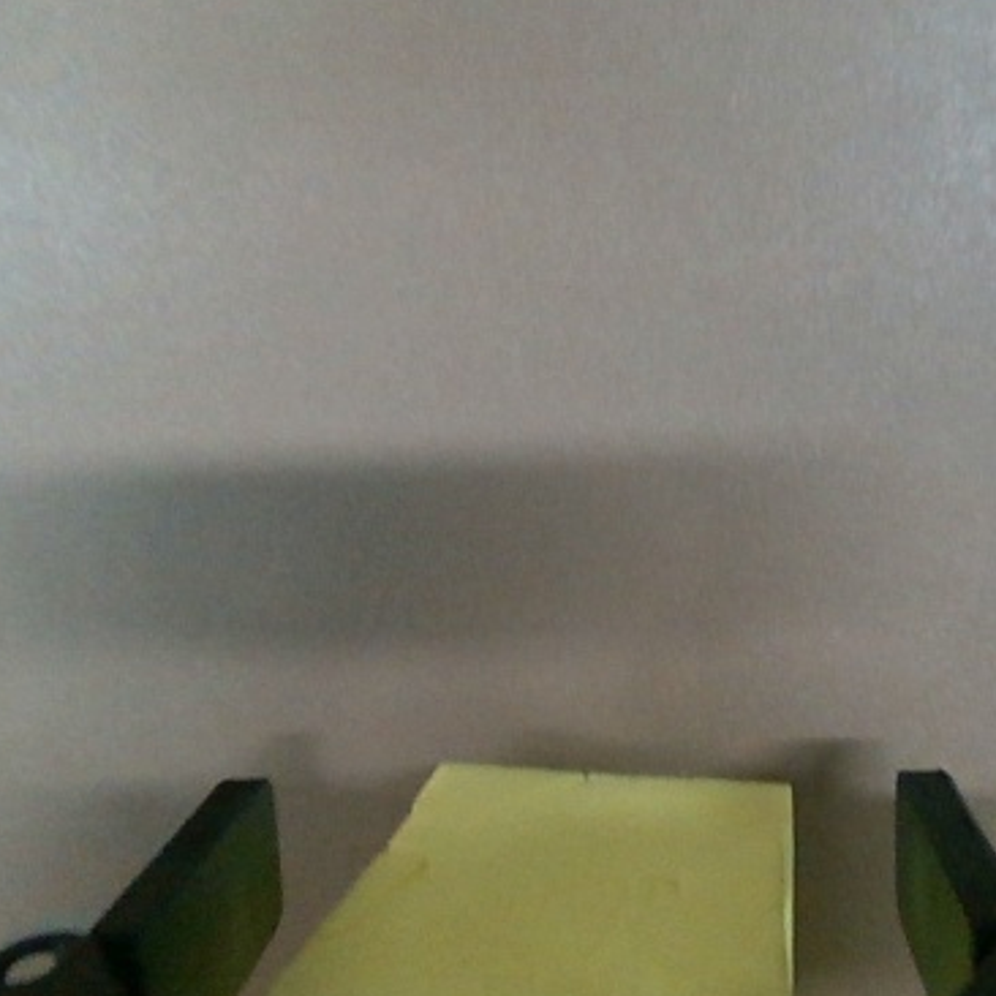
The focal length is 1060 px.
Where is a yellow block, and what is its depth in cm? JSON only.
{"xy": [559, 904], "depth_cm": 13.3}
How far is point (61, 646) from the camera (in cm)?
18.2
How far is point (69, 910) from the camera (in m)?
0.187
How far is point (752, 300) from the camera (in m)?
0.162
